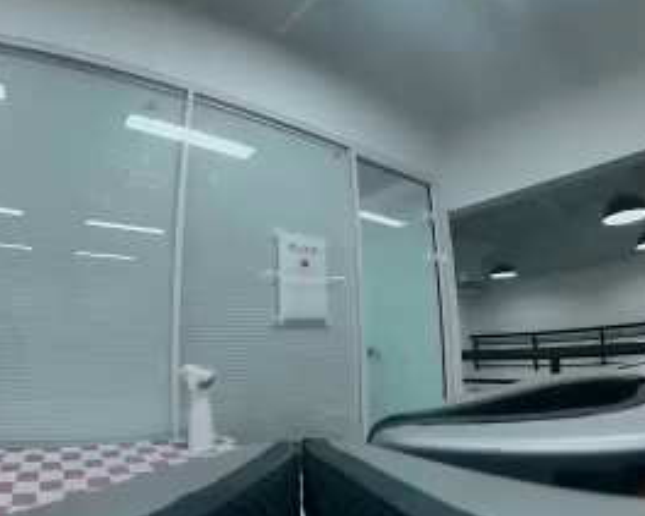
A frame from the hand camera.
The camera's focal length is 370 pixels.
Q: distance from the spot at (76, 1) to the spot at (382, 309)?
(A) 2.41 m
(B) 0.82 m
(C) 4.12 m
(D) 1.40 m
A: A
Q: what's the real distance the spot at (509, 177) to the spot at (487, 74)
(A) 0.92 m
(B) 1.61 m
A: A
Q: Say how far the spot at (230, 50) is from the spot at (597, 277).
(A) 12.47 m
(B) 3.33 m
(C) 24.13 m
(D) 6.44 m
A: D
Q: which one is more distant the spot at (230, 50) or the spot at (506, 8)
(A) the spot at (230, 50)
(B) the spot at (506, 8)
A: B
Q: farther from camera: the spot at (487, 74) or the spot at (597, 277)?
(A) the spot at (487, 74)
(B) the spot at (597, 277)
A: B
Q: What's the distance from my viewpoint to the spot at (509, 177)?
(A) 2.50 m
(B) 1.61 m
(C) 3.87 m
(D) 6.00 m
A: A
